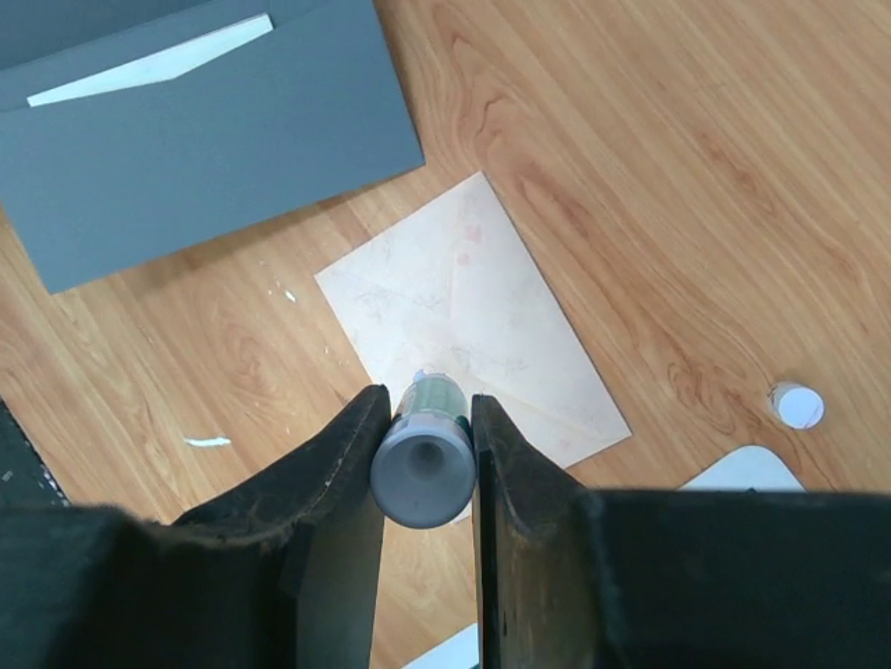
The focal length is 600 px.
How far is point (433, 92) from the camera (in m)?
0.326
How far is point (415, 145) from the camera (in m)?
0.327
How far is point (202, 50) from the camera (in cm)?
30.4
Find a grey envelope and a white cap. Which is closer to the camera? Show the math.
Grey envelope: pixel (132, 170), depth ≈ 31.3 cm
White cap: pixel (797, 403), depth ≈ 27.9 cm
Depths: 27.9 < 31.3
Closer: white cap
